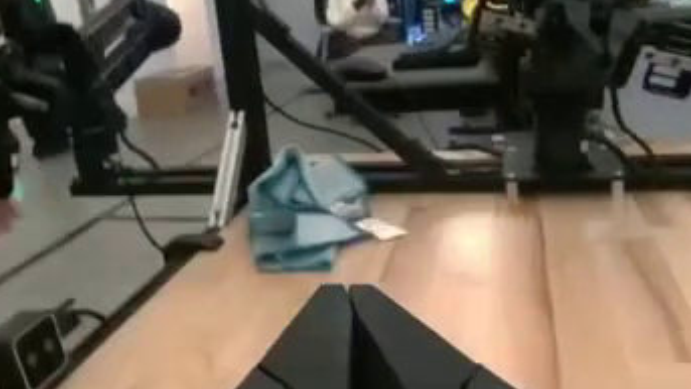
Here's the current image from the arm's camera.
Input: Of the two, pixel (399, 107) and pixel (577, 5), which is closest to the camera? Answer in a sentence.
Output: It's pixel (577, 5).
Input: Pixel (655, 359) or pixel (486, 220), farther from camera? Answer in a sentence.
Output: Pixel (486, 220), it's more distant.
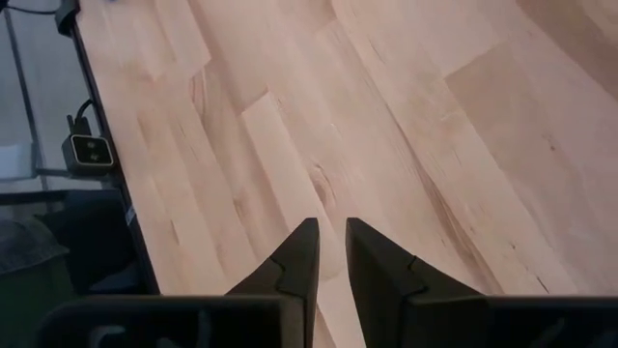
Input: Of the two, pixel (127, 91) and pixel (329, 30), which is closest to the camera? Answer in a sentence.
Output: It's pixel (329, 30).
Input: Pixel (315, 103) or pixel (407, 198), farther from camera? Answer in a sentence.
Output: Pixel (315, 103), it's more distant.
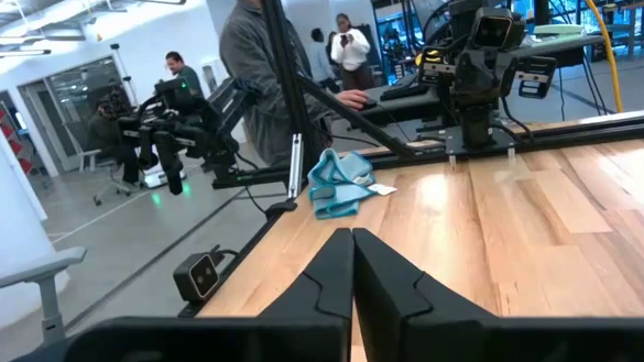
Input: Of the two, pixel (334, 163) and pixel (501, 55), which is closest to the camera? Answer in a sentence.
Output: It's pixel (501, 55).
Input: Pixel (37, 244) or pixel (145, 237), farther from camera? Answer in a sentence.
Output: Pixel (145, 237), it's more distant.
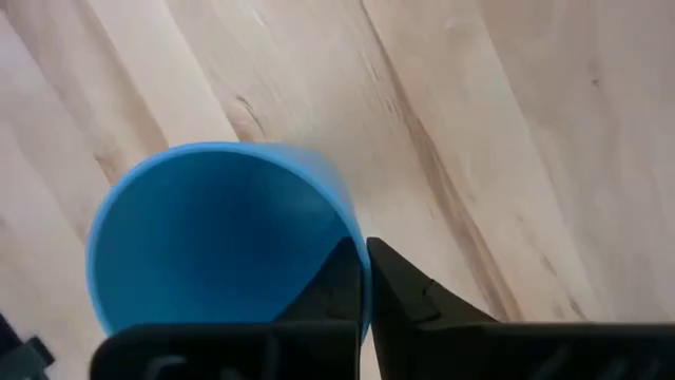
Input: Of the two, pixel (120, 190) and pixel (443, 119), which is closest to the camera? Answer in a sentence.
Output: It's pixel (120, 190).
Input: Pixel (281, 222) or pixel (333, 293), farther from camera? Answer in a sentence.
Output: Pixel (281, 222), it's more distant.
